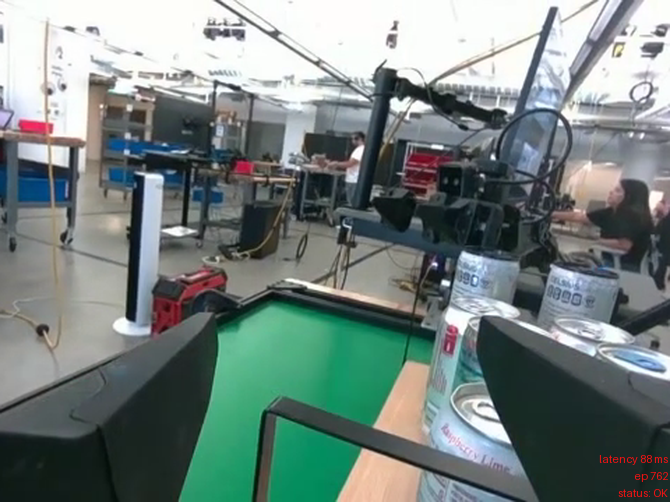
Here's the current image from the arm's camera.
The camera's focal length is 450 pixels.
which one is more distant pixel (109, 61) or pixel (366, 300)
Of the pair pixel (109, 61) and pixel (366, 300), the one farther out is pixel (109, 61).

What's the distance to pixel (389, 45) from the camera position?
From where the picture was taken, pixel (389, 45) is about 423 centimetres away.

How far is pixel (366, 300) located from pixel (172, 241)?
The real-world distance between pixel (366, 300) and pixel (172, 241) is approximately 315 centimetres.

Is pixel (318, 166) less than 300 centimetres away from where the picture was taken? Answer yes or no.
no

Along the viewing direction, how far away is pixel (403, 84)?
The camera's distance to pixel (403, 84) comes out to 115 centimetres.

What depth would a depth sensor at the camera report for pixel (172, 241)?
Pixel (172, 241) appears at a camera distance of 370 centimetres.

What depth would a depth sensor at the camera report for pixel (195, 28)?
The depth of pixel (195, 28) is 428 centimetres.

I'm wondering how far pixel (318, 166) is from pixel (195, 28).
Measured point to point, pixel (195, 28) and pixel (318, 166) are 179 centimetres apart.

